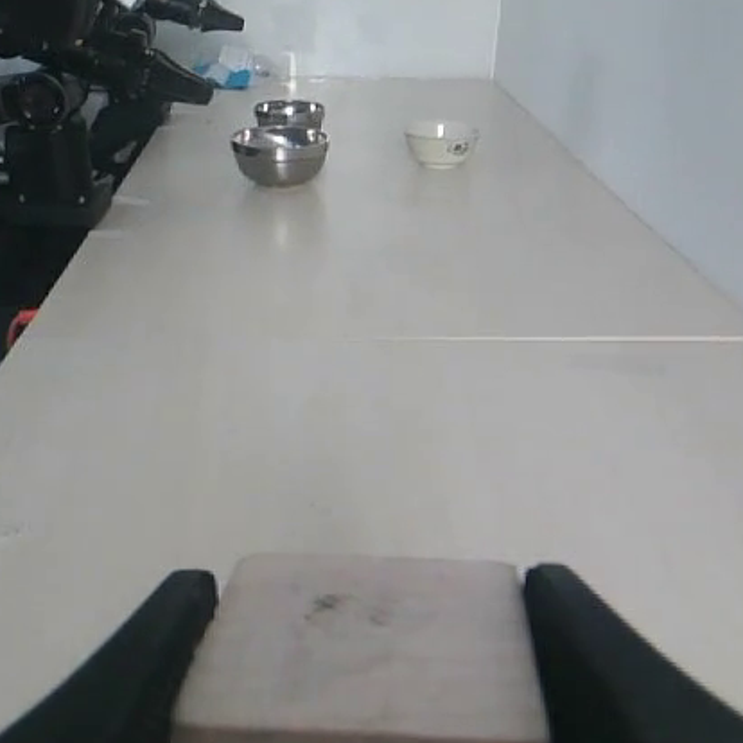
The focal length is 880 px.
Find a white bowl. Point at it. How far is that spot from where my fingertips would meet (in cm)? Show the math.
Where the fingertips would meet: pixel (369, 636), depth: about 12.0 cm
White bowl: pixel (438, 144), depth: about 131.0 cm
Forward = object depth - fingertip depth = 131.0 - 12.0 = 119.0 cm
Right of the fingertips: about 11.8 cm
Down from the fingertips: about -39.3 cm
Distance = sqrt(forward^2 + right^2 + down^2) = sqrt(119.0^2 + 11.8^2 + (-39.3)^2) = 125.9 cm
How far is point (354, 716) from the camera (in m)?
0.095
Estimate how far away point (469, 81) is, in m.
1.916
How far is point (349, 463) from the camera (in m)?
0.630
